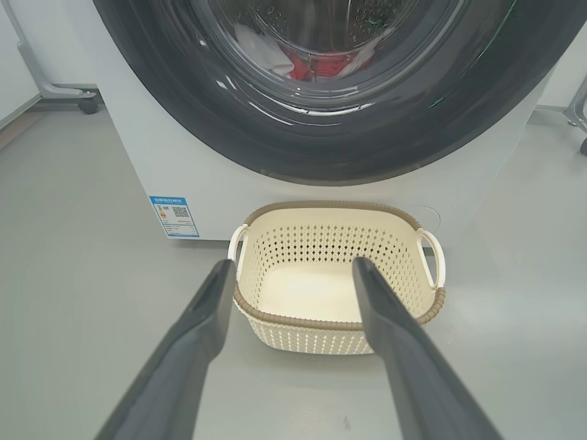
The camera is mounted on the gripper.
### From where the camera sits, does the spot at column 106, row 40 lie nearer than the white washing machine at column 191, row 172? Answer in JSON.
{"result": true}

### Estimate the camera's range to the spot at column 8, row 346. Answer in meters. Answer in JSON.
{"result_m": 0.448}

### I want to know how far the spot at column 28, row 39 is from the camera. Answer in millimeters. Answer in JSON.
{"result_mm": 869}

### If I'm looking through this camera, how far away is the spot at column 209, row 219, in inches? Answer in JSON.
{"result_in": 21.5}

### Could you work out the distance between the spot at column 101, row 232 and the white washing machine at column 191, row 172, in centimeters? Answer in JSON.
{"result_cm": 31.7}

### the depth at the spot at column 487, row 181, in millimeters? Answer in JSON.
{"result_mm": 460}

